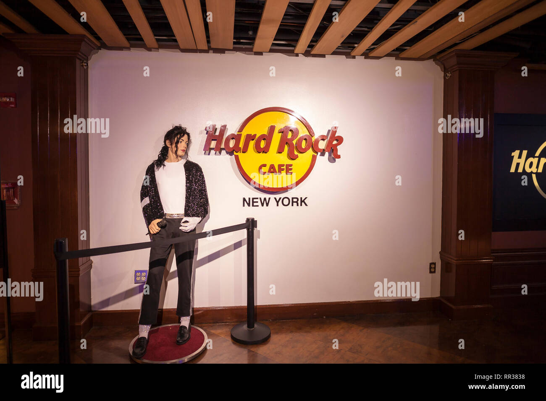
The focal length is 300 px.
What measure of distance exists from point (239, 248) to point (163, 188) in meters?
1.15

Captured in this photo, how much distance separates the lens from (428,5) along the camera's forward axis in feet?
8.96

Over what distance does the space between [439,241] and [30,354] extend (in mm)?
4805

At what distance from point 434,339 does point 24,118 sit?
16.9ft

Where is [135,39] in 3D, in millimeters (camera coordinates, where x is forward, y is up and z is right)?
(3391, 1845, -1572)

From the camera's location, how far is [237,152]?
11.6 feet

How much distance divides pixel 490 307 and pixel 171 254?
4013 mm

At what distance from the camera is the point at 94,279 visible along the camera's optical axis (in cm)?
347

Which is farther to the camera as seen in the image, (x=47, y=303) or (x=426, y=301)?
(x=426, y=301)

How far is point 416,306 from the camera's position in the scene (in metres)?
3.88

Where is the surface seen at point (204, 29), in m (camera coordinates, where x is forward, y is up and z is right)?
(3.04, 1.75, -0.70)

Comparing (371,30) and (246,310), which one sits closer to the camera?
(371,30)

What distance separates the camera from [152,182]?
323 cm

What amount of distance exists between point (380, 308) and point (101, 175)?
150 inches

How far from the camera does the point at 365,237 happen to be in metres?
3.83

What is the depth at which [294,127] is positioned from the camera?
3.60 m

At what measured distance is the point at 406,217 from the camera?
12.7ft

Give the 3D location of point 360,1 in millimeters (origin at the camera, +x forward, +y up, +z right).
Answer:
(2520, 1696, 744)

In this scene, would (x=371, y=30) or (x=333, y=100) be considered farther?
(x=333, y=100)

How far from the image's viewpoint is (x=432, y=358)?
284 cm

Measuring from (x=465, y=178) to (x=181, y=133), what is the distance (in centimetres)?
346
